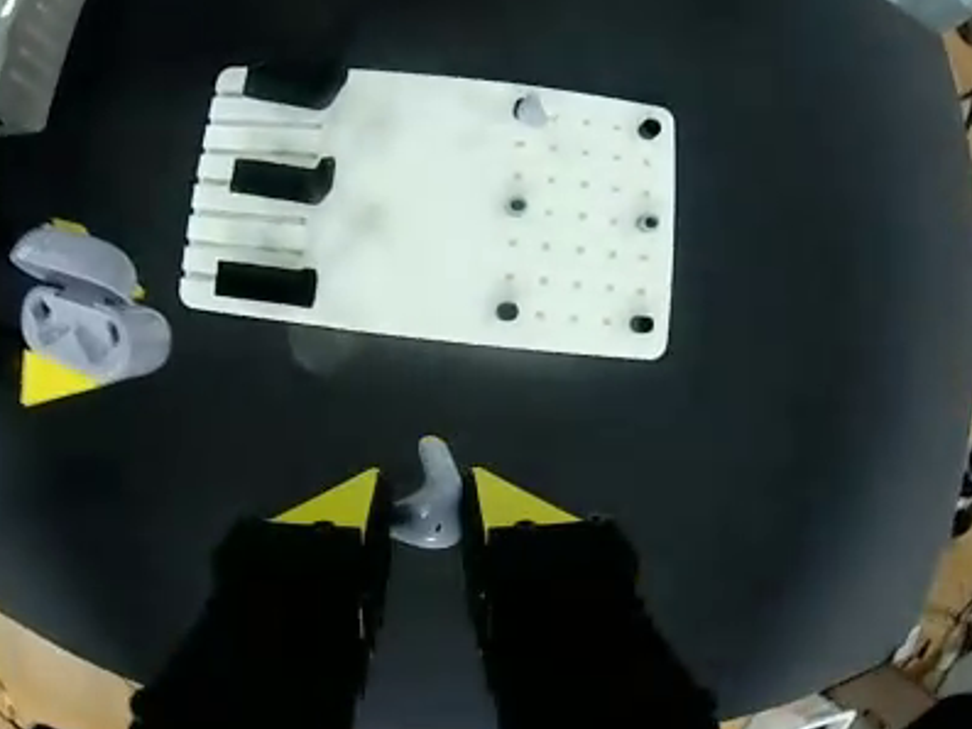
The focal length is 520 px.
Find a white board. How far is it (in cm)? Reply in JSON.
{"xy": [481, 226], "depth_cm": 29.4}
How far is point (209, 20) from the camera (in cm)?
30.9
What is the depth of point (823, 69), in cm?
30.3
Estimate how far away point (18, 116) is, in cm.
27.0
